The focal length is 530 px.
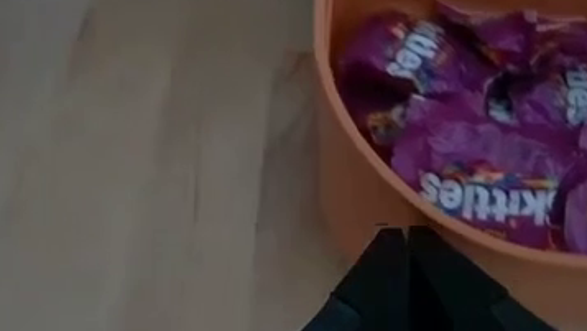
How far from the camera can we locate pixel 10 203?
8.67 inches

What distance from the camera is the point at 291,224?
0.736 ft

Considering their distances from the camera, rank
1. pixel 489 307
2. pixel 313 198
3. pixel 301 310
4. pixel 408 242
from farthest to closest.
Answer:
pixel 313 198
pixel 301 310
pixel 408 242
pixel 489 307

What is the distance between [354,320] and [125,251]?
16.5 centimetres

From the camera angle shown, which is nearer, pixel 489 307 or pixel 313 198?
pixel 489 307

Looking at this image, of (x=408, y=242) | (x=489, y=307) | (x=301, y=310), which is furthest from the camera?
(x=301, y=310)

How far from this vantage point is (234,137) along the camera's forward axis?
0.790 feet

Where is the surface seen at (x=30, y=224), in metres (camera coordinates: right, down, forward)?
(-0.102, 0.023, 0.217)

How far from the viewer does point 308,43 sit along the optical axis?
26.7cm

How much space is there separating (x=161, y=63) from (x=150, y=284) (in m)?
0.104

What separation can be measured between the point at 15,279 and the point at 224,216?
0.260ft

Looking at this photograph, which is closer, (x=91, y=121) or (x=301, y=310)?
(x=301, y=310)

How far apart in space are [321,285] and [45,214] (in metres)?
0.112

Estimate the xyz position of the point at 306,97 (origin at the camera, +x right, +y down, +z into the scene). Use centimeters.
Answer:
(0.7, -3.2, 25.3)

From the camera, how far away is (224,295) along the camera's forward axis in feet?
0.688

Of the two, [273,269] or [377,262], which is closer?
[377,262]

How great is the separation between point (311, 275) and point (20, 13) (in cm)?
18.4

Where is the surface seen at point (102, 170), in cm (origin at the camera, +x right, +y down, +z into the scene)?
(-7.8, 0.2, 22.9)

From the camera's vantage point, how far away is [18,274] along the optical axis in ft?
0.683

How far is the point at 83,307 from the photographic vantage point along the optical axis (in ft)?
0.671

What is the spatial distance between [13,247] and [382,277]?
0.587 ft

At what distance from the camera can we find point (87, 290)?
0.207 m

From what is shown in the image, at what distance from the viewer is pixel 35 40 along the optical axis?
25.5 cm
